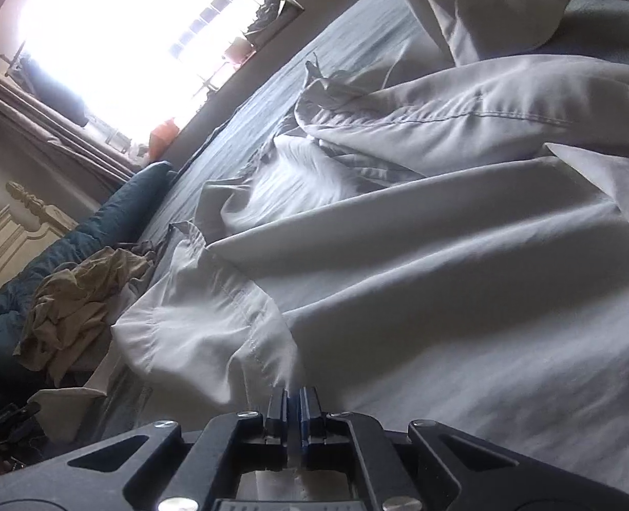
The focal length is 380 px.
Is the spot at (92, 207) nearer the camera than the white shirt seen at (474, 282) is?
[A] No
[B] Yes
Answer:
[A]
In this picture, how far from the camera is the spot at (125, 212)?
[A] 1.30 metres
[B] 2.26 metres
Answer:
[A]
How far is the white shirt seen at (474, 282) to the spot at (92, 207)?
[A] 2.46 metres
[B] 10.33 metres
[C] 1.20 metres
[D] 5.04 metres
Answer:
[A]
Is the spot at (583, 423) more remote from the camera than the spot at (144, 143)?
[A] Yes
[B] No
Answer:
[B]
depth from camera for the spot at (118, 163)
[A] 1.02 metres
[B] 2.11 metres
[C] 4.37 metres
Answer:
[B]
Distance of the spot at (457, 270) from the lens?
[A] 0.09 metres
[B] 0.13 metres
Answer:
[B]
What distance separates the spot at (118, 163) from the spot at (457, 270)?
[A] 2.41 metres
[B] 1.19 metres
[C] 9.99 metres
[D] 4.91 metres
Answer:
[A]
